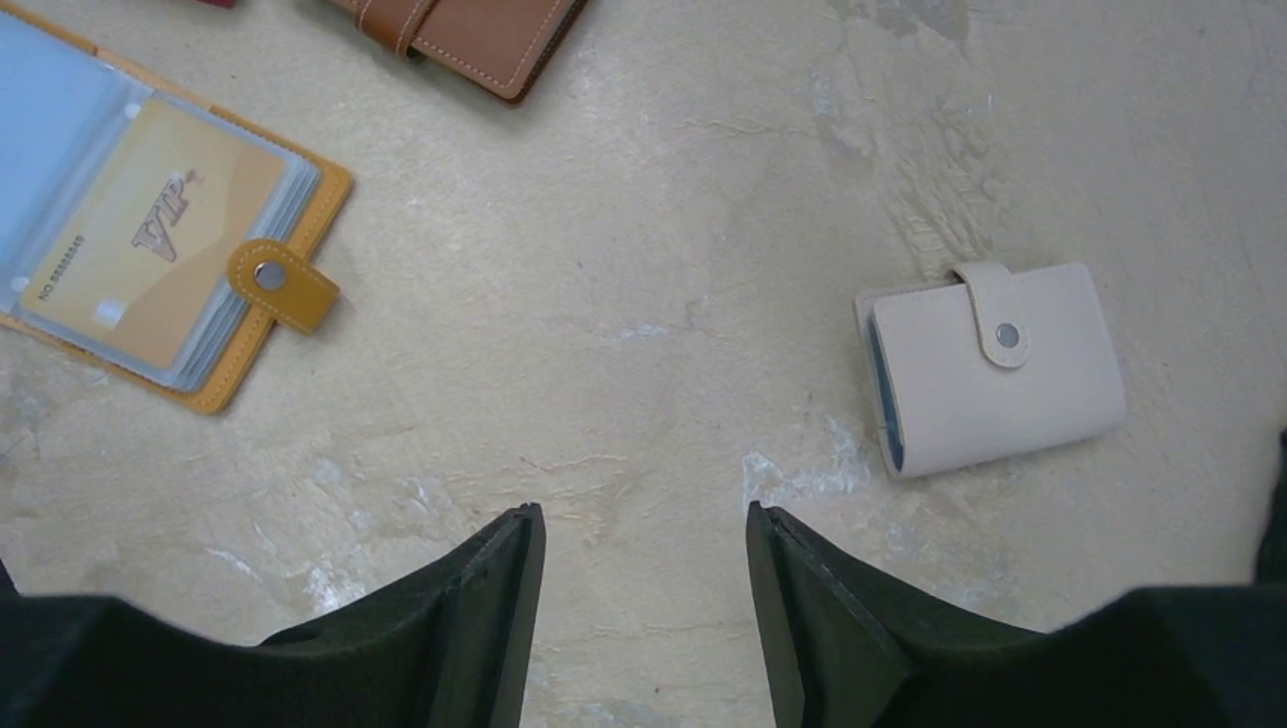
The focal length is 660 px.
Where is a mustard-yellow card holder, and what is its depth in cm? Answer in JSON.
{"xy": [167, 258], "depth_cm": 22.9}
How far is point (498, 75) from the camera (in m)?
0.247
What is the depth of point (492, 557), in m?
0.103
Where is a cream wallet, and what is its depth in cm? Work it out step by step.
Pixel: (988, 366)
Edges: (874, 386), (1108, 333)
Span in pixels = √((1108 - 874)² + (386 - 333)²) = 240 px
Actual span ≈ 10.3 cm
Distance from the camera = focal length × actual span / span in pixels = 660 × 10.3 / 240 = 28.3 cm
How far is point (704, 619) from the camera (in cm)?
25.8
